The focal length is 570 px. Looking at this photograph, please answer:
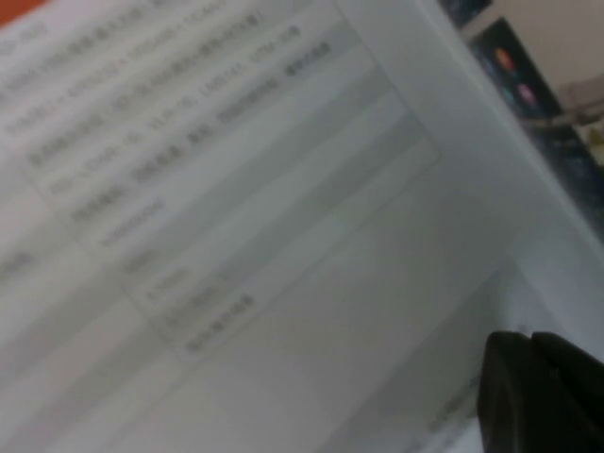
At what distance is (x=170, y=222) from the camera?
12.1cm

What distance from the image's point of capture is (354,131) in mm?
138

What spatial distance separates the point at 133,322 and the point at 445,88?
0.097 meters

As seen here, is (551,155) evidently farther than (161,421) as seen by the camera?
Yes

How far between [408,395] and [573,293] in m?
0.054

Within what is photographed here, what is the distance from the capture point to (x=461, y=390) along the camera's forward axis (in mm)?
135

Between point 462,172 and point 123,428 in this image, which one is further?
point 462,172

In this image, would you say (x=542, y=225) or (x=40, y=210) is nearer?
(x=40, y=210)

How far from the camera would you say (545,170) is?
0.152 meters

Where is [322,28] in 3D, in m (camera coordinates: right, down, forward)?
(0.006, -0.050, 0.139)

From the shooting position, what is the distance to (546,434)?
76mm

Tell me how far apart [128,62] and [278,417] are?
0.082 meters

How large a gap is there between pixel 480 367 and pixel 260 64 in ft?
0.291

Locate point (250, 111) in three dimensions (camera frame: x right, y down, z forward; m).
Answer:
(-0.011, -0.028, 0.130)

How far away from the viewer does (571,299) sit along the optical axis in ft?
0.486

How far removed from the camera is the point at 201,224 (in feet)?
0.402

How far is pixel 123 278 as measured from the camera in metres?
0.116

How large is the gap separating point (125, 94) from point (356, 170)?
2.15 inches

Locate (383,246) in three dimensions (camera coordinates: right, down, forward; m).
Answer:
(0.020, 0.003, 0.135)

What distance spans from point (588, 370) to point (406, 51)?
0.294 ft

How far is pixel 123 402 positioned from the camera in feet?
0.367
